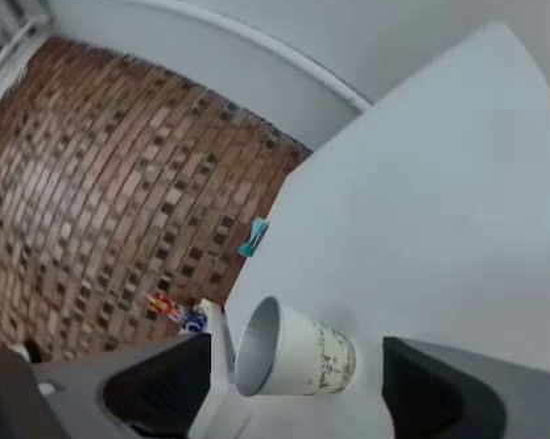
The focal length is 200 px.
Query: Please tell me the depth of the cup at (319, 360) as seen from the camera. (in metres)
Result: About 0.118 m.
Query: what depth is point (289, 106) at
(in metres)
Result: About 0.769 m.
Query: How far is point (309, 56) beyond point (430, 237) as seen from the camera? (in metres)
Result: About 0.385 m.
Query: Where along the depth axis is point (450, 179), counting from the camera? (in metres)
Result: About 0.140 m.
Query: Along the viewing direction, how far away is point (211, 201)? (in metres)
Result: About 0.832 m.
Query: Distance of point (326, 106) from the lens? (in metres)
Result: About 0.677 m.
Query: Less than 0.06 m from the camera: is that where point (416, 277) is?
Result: No.
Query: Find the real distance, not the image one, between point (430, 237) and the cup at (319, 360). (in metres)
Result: About 0.133 m.
